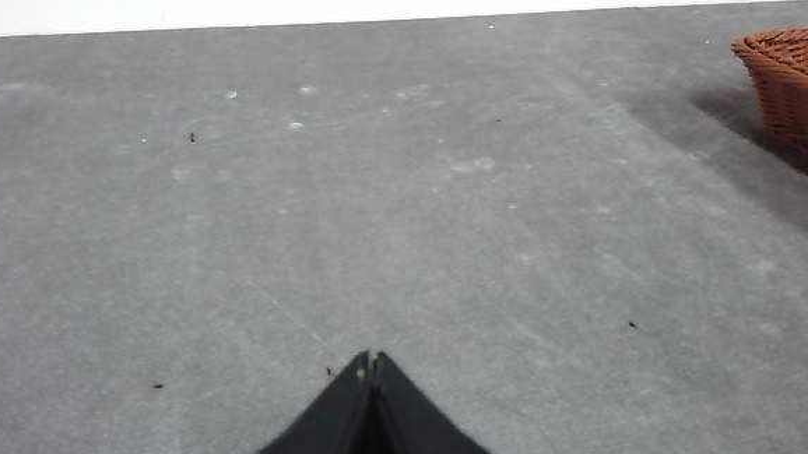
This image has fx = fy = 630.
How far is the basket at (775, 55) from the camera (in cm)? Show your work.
True size: about 7.5 cm
Edge pixels: (769, 31), (769, 133)
Size in the image = 133 - 31 = 102 px
Distance from the camera = focal length * true size / size in the image = 630 * 7.5 / 102 = 46.3 cm
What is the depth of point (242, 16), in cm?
68.7
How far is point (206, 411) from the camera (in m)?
0.259
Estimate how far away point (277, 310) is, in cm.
30.9
